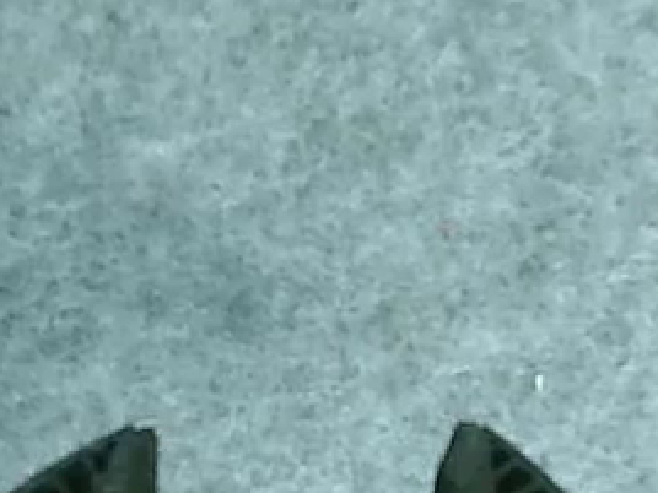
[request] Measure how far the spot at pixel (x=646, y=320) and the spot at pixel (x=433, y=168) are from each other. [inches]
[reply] 1.4in
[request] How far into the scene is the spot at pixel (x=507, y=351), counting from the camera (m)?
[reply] 0.156m
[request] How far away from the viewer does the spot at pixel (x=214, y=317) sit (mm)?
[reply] 152mm
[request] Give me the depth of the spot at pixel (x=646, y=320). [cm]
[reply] 15.7cm
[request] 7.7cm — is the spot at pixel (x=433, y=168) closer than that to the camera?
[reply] no
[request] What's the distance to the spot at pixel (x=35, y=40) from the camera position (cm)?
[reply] 14.6cm
